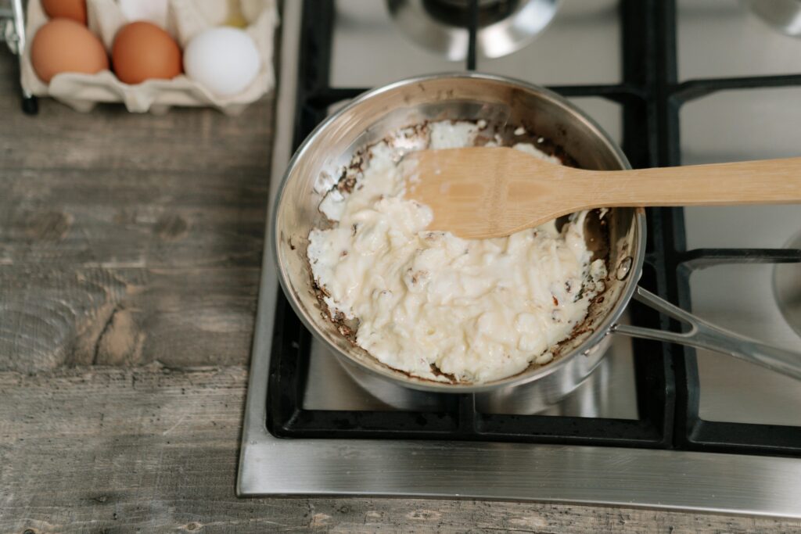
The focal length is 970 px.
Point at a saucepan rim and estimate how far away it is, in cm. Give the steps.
Pixel: (519, 376)
Edges: (272, 206), (637, 274)
Size in the image = √((637 - 272)² + (274 - 206)²) = 371 px
Real size ≈ 18.8 cm
Distance = focal length × real size / size in the image = 970 × 18.8 / 371 = 49.2 cm
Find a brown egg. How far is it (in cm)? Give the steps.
Pixel: (66, 49)
Edges: (30, 48), (105, 52)
Size in the image = √((105 - 30)² + (52 - 48)²) = 75 px
Real size ≈ 4.5 cm
Distance = focal length × real size / size in the image = 970 × 4.5 / 75 = 58.2 cm
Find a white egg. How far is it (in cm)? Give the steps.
Pixel: (222, 60)
Edges: (184, 54), (260, 66)
Size in the image = √((260 - 184)² + (66 - 54)²) = 77 px
Real size ≈ 4.7 cm
Distance = focal length × real size / size in the image = 970 × 4.7 / 77 = 59.2 cm
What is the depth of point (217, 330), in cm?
55.6
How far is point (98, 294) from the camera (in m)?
0.569
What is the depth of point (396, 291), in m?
0.524
